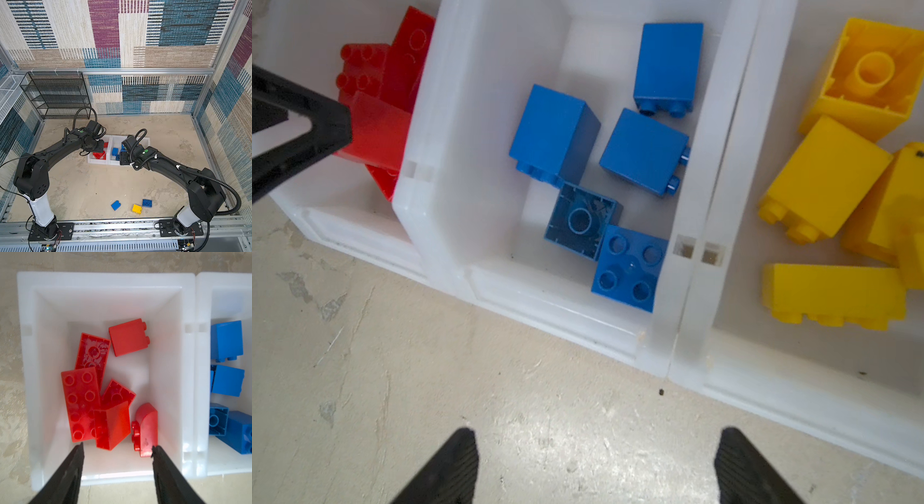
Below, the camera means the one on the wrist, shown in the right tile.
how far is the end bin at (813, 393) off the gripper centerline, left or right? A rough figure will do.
Compared with the fingertips, the end bin at (813, 393) sits off to the side by 9 cm right.

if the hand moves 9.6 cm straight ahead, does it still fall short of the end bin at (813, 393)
no

